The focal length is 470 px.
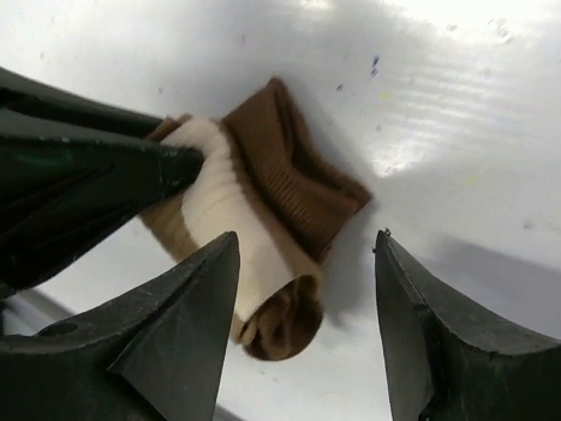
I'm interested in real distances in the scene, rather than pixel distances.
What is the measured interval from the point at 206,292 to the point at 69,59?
220mm

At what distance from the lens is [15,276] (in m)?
0.169

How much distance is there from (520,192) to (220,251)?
9.4cm

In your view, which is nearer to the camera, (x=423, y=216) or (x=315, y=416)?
(x=423, y=216)

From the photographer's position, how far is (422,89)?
0.155 meters

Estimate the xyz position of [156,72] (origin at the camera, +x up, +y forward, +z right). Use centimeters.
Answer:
(6.8, 23.4, -6.0)

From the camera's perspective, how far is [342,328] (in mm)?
196

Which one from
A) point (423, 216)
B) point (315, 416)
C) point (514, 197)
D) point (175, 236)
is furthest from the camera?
point (315, 416)

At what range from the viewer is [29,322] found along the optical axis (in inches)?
14.56

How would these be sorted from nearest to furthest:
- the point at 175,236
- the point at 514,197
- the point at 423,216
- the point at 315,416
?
the point at 514,197, the point at 423,216, the point at 175,236, the point at 315,416

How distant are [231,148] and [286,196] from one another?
0.097 feet

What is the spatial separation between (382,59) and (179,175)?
87 millimetres

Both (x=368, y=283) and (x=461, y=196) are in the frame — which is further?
(x=368, y=283)

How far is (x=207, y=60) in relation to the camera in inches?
8.34

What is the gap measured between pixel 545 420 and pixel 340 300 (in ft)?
0.504

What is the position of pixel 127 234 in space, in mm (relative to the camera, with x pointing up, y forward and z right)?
(-13, 274, -85)

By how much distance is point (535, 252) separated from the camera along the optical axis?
14.3 centimetres

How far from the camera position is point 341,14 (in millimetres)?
168

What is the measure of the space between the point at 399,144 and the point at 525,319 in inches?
2.84

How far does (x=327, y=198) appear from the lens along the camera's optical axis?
0.174m

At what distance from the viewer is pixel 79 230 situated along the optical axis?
0.587ft

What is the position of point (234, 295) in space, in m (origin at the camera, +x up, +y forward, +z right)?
(-0.026, 0.147, -0.014)

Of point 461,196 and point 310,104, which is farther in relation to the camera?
point 310,104
